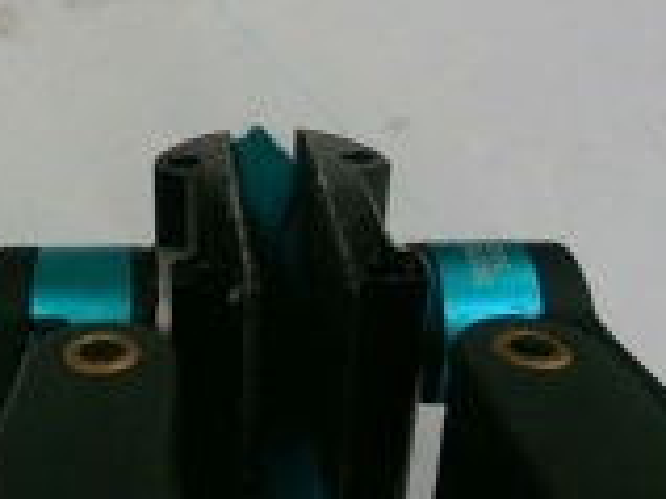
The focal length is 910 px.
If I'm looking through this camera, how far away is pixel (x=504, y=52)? 24.4 cm
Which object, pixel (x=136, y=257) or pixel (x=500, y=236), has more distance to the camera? pixel (x=500, y=236)
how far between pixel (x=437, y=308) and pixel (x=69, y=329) 3.6 cm
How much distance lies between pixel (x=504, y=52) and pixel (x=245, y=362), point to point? 17.4 cm
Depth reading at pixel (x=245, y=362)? 9.1 cm
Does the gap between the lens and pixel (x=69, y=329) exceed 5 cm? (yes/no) yes
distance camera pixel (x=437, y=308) 9.1 cm
